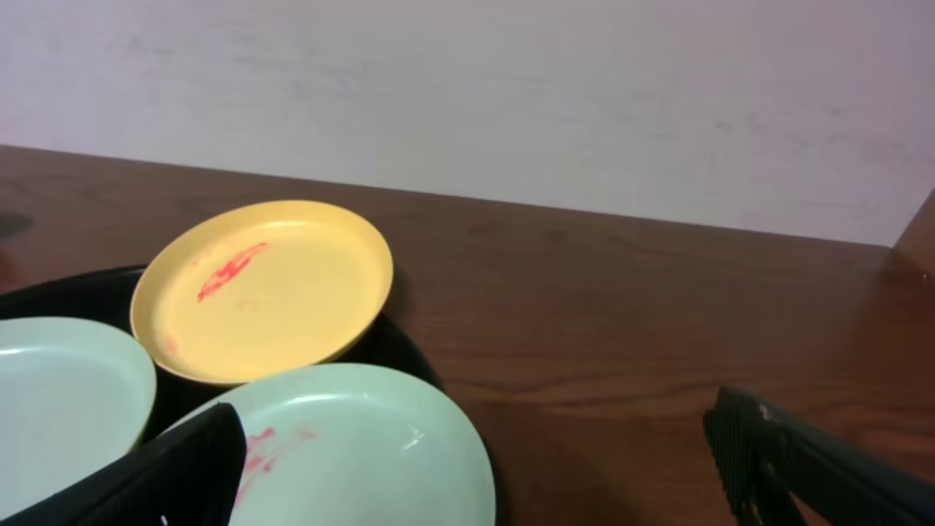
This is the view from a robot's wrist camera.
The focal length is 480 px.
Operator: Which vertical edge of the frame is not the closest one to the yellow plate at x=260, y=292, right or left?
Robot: right
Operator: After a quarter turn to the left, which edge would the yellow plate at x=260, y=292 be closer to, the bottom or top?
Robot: bottom
